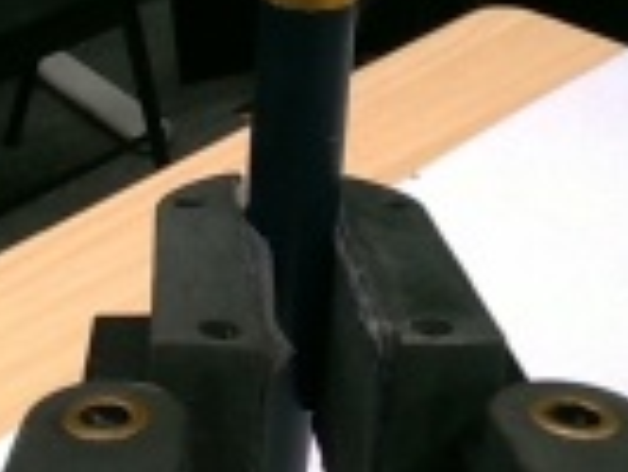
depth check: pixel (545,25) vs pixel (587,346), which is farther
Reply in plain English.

Pixel (545,25) is more distant.

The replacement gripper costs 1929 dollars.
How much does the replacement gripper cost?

The replacement gripper costs 1929 dollars.

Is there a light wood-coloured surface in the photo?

Yes, there is.

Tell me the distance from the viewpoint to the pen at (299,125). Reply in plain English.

I'd say 9.4 centimeters.

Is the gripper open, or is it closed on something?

The gripper is closed on a dark, rod-shaped object.

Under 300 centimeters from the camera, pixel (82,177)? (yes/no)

Yes.

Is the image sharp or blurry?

Somewhat blurry and low-resolution.

